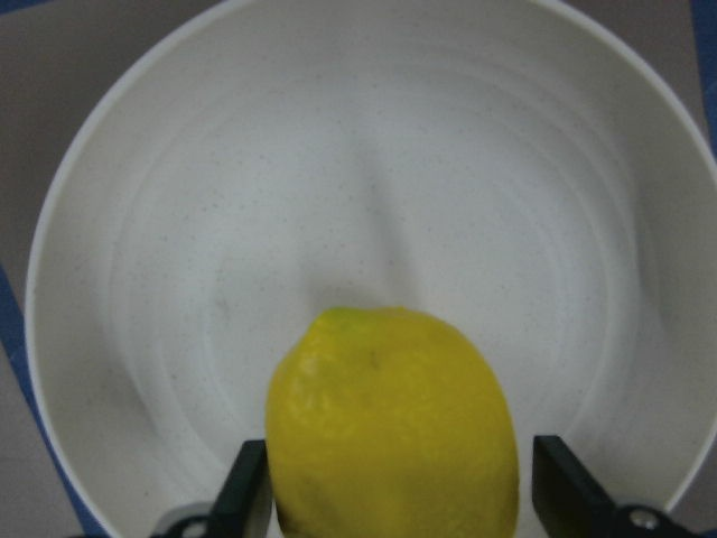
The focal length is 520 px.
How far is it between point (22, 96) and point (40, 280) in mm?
58

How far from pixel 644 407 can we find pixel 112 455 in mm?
165

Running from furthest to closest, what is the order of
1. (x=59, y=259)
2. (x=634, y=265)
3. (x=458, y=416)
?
1. (x=634, y=265)
2. (x=59, y=259)
3. (x=458, y=416)

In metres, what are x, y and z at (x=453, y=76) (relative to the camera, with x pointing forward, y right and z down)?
(0.150, 0.026, -0.055)

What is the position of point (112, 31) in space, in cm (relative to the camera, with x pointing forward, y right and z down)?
(14.9, -7.1, -6.8)

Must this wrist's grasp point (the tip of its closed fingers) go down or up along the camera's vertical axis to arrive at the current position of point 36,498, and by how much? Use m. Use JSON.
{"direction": "down", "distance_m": 0.022}

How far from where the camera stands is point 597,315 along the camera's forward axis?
0.548 feet

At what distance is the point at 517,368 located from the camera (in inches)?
6.74

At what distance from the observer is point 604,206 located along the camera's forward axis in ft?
0.520

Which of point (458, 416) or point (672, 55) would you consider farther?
point (672, 55)

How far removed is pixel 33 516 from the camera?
180 millimetres

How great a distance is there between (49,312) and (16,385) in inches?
1.92

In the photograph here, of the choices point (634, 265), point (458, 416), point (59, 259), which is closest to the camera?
point (458, 416)

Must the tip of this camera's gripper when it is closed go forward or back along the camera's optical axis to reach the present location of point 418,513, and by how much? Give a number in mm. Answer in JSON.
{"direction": "back", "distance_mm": 45}

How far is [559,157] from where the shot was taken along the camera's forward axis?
0.512ft

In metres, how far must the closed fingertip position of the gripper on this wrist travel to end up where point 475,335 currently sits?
0.045

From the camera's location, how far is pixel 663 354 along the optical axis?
0.528 feet

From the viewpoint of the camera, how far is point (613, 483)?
16.7cm

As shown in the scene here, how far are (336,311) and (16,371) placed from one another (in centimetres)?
11.5

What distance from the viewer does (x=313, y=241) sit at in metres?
0.161

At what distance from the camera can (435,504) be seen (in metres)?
0.116

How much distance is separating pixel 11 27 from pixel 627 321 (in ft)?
0.672

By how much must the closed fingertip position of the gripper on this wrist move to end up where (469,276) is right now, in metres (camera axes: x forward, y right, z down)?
(0.005, 0.023, -0.055)

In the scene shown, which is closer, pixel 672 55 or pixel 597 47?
pixel 597 47

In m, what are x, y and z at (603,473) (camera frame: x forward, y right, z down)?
(0.169, 0.079, 0.067)

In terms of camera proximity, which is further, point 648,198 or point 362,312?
point 648,198

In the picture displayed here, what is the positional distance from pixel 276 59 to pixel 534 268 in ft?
0.325
